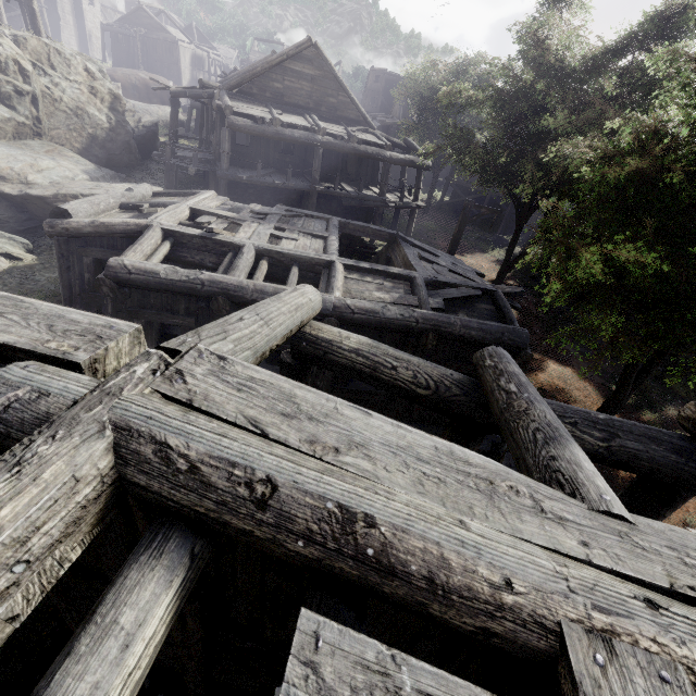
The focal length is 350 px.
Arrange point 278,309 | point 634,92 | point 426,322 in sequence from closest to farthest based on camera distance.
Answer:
1. point 278,309
2. point 426,322
3. point 634,92

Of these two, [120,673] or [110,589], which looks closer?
[120,673]

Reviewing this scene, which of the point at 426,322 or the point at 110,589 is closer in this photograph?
the point at 110,589

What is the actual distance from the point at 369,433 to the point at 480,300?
842 cm

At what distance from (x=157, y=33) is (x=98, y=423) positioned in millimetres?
69230

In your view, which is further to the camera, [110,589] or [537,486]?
[537,486]

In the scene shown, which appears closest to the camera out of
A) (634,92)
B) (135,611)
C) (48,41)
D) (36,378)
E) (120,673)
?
(120,673)

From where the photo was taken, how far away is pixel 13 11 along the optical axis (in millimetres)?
41969

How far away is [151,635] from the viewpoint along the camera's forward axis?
1096 mm

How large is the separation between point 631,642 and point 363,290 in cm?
763

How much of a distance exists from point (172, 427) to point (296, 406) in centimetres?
54

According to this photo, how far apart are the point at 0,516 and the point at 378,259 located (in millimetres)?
15766

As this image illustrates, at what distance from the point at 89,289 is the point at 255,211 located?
5.11 meters

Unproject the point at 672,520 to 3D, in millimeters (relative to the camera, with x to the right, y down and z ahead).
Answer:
(8424, 4473, 9031)

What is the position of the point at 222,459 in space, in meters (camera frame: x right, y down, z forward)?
(-0.48, 0.43, 1.34)

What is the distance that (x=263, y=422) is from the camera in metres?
1.56

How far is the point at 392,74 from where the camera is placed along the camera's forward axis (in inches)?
2096

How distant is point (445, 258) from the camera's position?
39.3ft

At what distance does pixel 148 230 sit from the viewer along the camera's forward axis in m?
8.17

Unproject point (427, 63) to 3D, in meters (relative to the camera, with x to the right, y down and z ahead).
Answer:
(5.60, -19.91, 24.36)

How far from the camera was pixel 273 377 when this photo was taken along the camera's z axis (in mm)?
1806

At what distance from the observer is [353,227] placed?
1290 cm

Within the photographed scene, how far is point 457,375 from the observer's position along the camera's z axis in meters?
3.92
